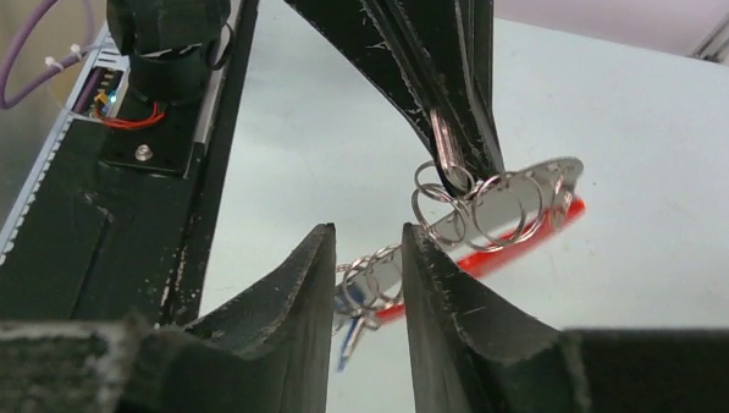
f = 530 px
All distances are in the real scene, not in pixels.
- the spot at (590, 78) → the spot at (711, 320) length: 0.328 m
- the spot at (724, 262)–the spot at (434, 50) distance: 0.545 m
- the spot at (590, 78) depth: 0.673 m
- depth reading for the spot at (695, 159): 0.628 m
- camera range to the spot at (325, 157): 0.506 m
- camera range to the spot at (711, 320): 0.498 m
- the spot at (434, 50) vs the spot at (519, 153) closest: the spot at (434, 50)
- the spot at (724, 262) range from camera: 0.544 m
